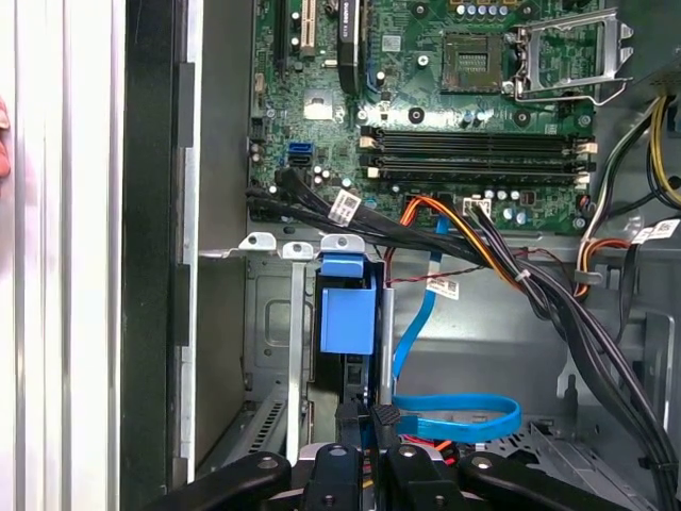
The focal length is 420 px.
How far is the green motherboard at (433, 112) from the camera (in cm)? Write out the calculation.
Physical size ≈ 24.4 cm
Edges: (251, 107), (591, 117)
Apparent size = √((591 - 251)² + (117 - 107)²) = 340 px
Distance = focal length · physical size / apparent size = 420 · 24.4 / 340 = 30.1 cm
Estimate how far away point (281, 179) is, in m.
0.272
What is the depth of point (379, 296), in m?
0.180
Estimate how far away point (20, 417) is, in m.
0.349
